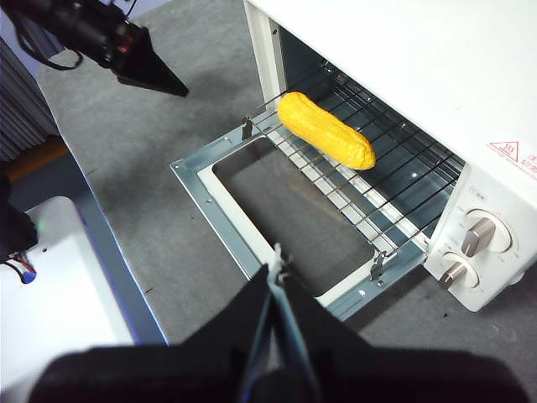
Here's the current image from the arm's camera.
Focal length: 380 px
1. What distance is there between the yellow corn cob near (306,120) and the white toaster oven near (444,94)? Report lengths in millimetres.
162 mm.
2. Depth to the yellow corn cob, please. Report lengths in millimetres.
416 mm.
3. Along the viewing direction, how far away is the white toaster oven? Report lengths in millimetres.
282 mm.
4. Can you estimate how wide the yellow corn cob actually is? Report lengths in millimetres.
39 mm.
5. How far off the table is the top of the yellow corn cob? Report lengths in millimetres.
121 mm.
